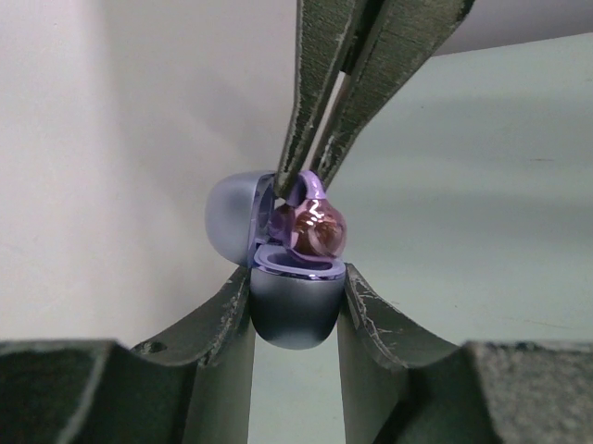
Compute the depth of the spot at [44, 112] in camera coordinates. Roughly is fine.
43 cm
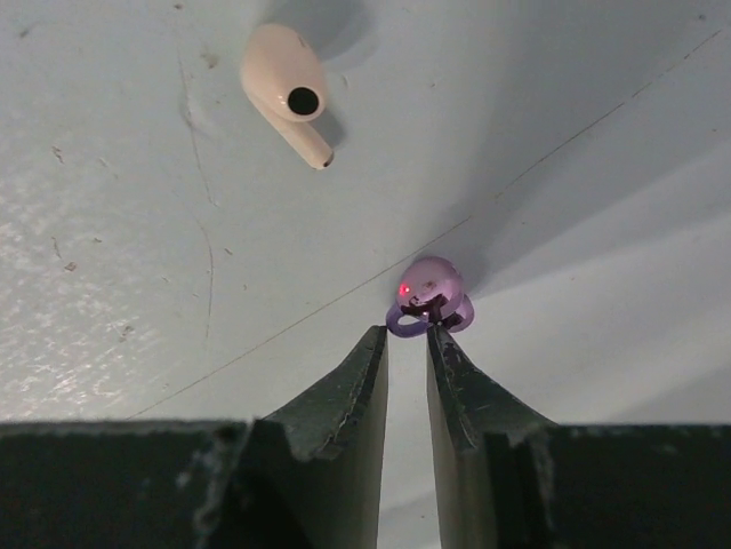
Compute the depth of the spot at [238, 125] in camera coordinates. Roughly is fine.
11 cm
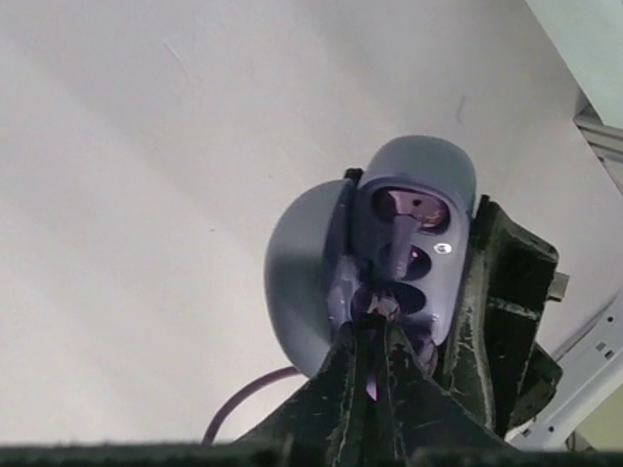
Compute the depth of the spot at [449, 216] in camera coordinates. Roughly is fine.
13 cm
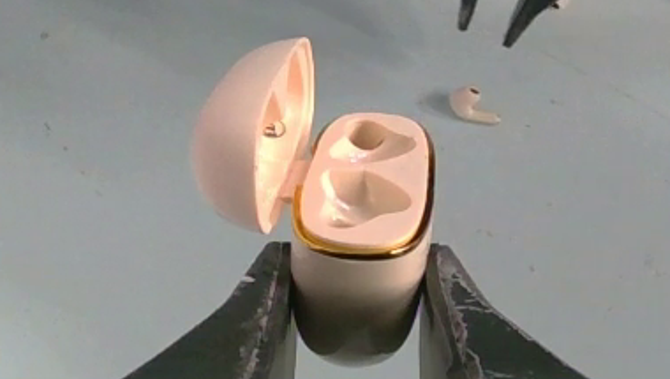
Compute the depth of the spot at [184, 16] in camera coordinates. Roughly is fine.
44 cm
